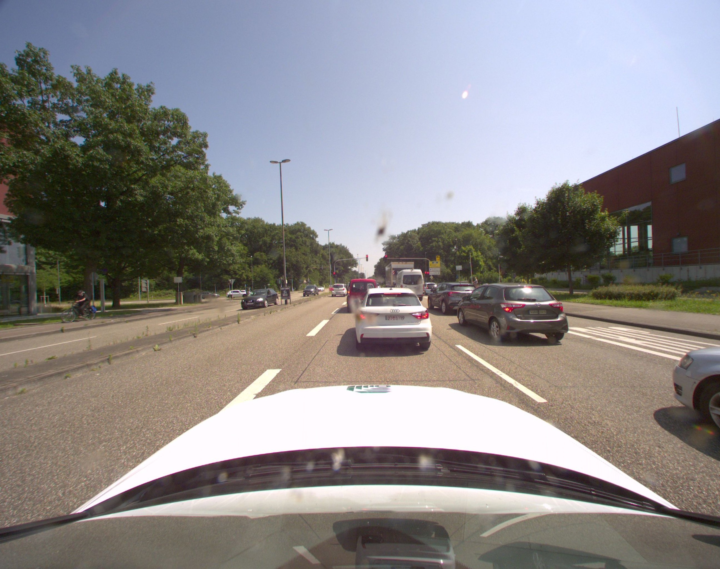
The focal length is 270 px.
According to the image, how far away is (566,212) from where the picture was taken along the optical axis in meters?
18.5

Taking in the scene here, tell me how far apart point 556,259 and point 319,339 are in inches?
752

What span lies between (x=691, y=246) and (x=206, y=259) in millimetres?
47332

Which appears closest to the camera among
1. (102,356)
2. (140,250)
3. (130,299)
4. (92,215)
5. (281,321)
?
(102,356)

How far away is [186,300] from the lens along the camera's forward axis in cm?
3790

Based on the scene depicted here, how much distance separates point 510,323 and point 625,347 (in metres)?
2.45

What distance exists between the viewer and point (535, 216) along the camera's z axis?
66.9 ft

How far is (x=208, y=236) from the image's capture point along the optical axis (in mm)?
21365

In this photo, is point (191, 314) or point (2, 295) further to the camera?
point (2, 295)

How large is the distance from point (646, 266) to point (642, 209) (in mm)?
19416

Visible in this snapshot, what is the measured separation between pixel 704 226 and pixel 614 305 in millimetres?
16117

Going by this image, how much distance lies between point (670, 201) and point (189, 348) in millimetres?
34976

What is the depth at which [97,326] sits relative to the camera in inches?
542

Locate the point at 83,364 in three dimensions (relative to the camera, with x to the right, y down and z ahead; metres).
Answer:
(-5.01, 1.43, 4.80)

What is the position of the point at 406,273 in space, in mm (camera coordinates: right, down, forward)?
(3440, -731, 22142)

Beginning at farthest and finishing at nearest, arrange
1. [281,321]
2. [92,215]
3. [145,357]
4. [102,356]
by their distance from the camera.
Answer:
[92,215], [281,321], [145,357], [102,356]

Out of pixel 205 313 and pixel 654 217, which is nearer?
pixel 205 313

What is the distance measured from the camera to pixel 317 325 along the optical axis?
979 cm

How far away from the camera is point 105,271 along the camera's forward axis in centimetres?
3066

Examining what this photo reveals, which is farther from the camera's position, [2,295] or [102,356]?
[2,295]

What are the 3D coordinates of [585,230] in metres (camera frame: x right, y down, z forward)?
(14.58, -3.42, 17.79)

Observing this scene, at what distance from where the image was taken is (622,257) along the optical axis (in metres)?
25.2

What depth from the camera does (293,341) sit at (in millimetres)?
7155
